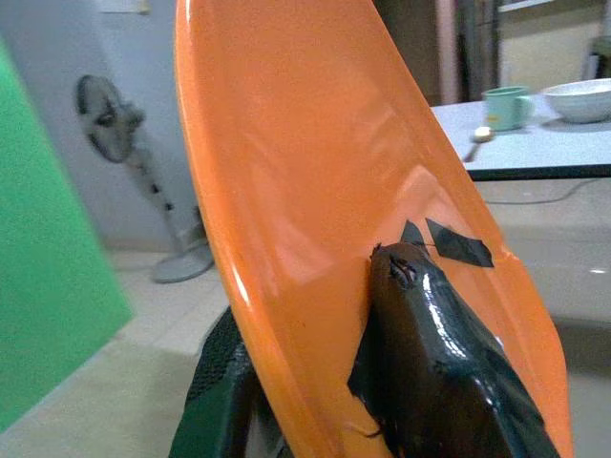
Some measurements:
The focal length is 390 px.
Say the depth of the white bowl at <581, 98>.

0.737 m

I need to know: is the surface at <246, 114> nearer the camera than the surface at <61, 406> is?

yep

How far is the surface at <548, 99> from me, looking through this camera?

0.780 m

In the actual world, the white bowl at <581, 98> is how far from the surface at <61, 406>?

0.924 m

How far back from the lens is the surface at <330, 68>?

0.135 m

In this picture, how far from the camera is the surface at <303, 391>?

0.057 m

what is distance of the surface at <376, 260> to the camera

0.084 m

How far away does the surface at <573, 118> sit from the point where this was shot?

0.763 m

